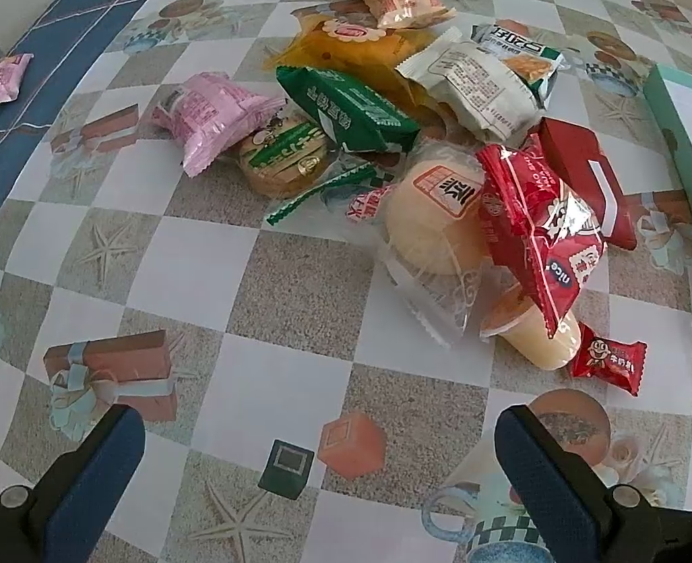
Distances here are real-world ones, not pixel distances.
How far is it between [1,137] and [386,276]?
41.1 cm

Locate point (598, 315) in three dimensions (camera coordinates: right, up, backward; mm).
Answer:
(133, -17, -188)

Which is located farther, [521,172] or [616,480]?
[616,480]

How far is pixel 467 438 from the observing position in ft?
0.561

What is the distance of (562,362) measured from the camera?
16.3 centimetres

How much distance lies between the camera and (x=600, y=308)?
0.621ft

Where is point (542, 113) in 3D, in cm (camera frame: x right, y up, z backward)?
(12.9, 10.9, -23.3)

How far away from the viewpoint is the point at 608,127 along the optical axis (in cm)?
23.6

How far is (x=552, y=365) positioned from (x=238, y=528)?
0.158m

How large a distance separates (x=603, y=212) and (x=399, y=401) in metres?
0.142

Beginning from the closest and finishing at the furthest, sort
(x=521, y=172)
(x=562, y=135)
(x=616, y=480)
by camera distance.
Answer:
(x=521, y=172), (x=616, y=480), (x=562, y=135)

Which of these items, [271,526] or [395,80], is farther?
[395,80]

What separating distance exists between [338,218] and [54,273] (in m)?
0.189

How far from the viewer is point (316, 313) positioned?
0.657 feet

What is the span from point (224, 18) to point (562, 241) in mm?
348

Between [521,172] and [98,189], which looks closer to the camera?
[521,172]

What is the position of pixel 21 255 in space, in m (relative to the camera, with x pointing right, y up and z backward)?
(-0.234, 0.020, -0.232)

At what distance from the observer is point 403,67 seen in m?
0.221

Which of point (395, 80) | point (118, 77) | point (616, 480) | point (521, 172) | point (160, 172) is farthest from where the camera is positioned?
point (118, 77)

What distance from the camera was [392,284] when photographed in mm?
203

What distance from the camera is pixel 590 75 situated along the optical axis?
0.846 ft

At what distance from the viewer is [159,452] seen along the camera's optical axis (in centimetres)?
17.6

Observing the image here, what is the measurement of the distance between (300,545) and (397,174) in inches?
7.75
